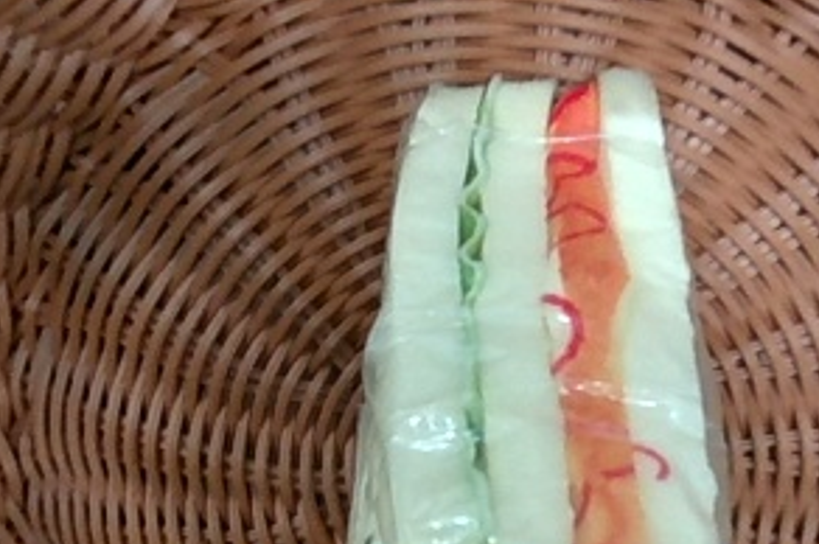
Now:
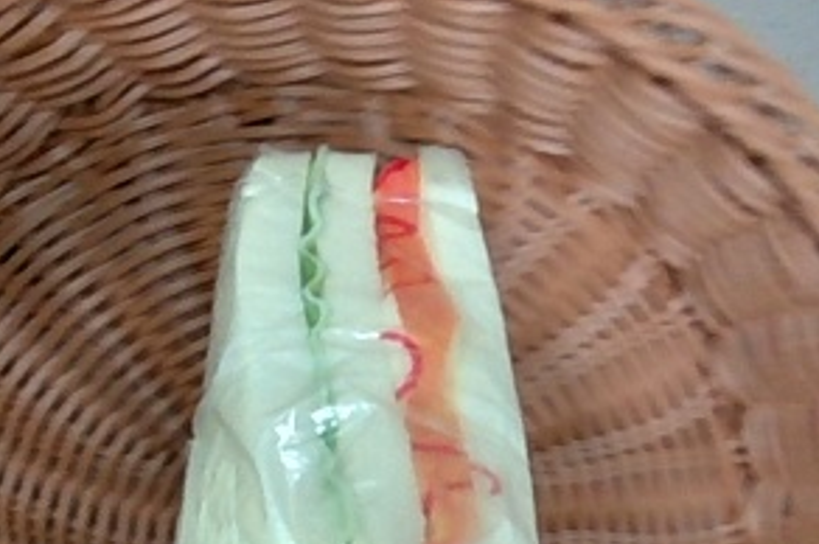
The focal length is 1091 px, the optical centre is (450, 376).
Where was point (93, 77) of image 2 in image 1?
out of view
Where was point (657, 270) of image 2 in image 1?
out of view
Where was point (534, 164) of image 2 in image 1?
out of view
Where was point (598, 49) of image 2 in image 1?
out of view
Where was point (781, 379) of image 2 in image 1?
out of view
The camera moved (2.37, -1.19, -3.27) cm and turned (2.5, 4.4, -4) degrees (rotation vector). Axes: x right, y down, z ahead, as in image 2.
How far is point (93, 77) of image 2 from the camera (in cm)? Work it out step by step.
Same point in image 1: out of view, so can't triangulate
Depth by eye: about 23.6 cm
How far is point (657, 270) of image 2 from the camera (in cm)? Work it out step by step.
Same point in image 1: out of view, so can't triangulate
Depth by eye: about 26.0 cm
